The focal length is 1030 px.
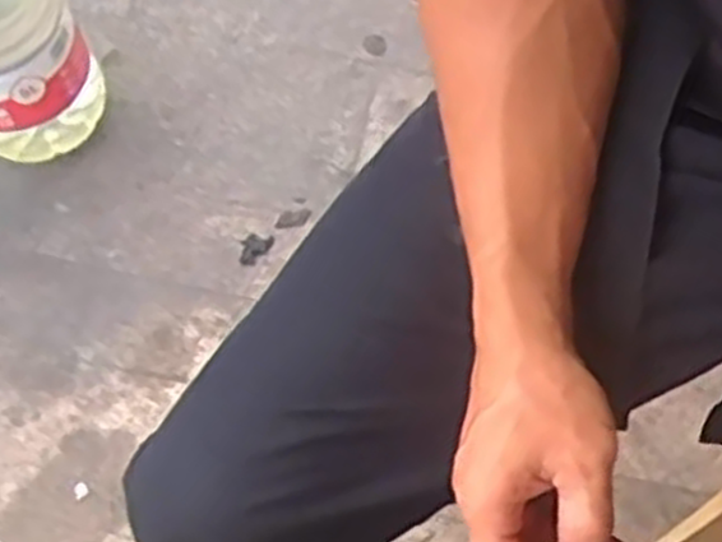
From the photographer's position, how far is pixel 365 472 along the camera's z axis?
1.639 ft

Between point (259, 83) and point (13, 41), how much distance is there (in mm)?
290

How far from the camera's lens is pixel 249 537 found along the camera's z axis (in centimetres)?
50.2

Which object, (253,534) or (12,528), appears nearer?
(253,534)

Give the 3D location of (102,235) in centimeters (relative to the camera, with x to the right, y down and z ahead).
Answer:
(-25.7, -3.6, 104.6)

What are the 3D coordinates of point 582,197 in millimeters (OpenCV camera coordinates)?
(99, -33, 454)

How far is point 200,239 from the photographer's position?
3.469 ft

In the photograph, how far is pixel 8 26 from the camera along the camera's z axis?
922 mm

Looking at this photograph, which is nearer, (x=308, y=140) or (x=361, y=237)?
(x=361, y=237)

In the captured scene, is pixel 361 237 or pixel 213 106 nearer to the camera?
pixel 361 237

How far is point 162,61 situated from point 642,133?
79.4 cm

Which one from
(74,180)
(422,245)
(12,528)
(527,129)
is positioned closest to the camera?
(527,129)

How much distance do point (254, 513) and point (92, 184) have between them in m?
0.643

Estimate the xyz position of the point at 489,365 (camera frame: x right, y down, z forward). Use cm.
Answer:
(5.7, 4.1, 45.0)

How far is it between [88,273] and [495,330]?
2.220 feet

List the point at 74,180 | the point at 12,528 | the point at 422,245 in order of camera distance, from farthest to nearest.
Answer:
the point at 74,180
the point at 12,528
the point at 422,245

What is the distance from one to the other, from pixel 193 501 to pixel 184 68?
733 mm

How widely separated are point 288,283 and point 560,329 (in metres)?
0.156

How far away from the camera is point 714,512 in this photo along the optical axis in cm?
71.7

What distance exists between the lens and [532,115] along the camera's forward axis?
436 mm

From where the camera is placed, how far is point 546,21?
0.428m

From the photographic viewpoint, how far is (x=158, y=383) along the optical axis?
996 mm

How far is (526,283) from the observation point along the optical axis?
442 millimetres
